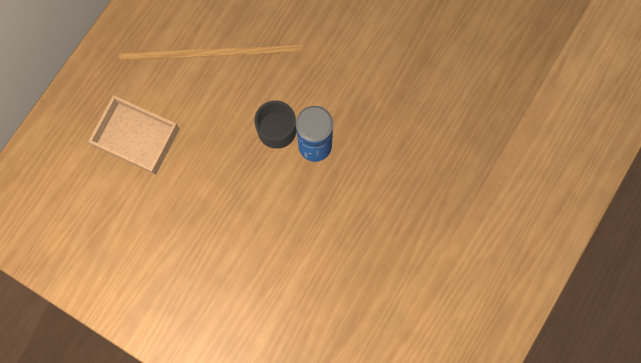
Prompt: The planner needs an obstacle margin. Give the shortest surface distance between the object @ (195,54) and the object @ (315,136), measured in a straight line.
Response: 13 centimetres

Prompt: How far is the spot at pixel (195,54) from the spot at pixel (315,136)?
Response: 29 centimetres

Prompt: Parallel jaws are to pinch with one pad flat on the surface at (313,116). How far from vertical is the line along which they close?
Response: 0°

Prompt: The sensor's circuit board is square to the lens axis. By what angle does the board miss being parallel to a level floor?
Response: 11°

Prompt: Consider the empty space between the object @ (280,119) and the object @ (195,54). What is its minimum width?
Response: 10 centimetres

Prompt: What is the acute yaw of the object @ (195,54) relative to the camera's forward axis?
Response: 87°

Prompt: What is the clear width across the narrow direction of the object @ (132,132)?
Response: 7 centimetres

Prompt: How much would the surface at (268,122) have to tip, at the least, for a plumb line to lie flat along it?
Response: 90°

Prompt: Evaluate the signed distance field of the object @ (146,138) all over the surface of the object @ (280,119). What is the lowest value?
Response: 12 centimetres

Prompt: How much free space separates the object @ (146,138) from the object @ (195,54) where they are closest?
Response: 7 centimetres

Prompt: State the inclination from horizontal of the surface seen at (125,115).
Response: 0°

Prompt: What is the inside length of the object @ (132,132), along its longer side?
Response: 10 centimetres

